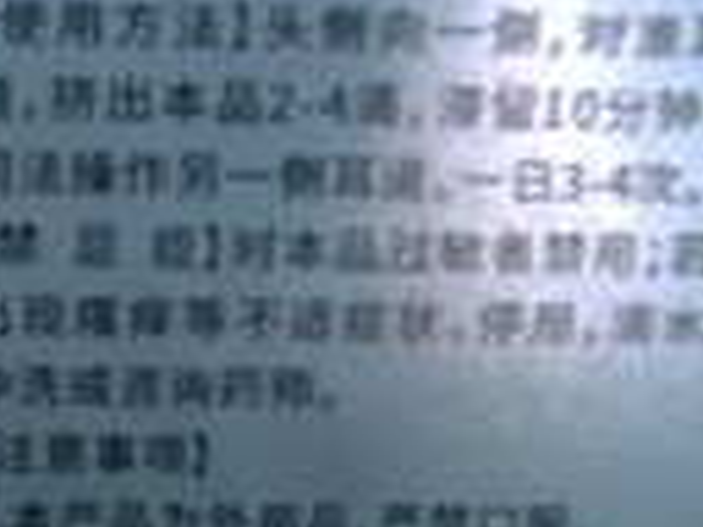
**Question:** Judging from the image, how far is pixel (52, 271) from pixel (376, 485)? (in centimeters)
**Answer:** 2.1 cm

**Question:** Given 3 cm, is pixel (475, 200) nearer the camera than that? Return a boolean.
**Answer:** false

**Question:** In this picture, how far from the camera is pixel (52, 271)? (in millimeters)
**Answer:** 60 mm

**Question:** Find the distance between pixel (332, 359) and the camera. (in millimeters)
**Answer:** 64 mm

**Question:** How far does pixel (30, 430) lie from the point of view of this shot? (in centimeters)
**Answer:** 6.2 cm

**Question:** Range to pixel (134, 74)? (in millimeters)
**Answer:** 59 mm

